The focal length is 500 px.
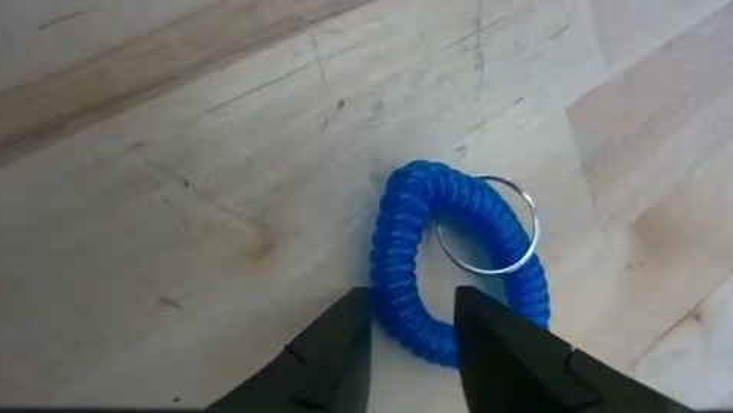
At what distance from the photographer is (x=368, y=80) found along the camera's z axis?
0.11 meters

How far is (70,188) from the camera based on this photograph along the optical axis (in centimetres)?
8.4

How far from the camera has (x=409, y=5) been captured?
10.9 cm

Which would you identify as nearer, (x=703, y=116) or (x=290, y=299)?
(x=290, y=299)

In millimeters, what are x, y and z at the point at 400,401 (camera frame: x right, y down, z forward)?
(8, 47, 118)

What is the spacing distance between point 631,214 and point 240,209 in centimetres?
11.8

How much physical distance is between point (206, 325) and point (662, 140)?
14.2cm

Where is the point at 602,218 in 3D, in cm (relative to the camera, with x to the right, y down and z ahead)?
(6.9, 0.4, 14.4)

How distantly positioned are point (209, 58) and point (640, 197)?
130 mm

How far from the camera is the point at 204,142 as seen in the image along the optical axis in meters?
0.09

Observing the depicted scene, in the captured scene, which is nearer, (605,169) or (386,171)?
(386,171)

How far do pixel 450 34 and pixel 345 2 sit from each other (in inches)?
1.05

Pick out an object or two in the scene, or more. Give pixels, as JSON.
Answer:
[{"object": "blue spiral coil ring", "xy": [406, 250]}, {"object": "metal key ring", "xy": [488, 226]}]

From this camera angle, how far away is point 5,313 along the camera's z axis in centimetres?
8.1

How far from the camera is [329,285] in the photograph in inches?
4.20

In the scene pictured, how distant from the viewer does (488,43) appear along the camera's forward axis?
0.12 m

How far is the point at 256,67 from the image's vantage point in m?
0.10

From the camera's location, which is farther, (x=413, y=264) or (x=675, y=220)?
(x=675, y=220)
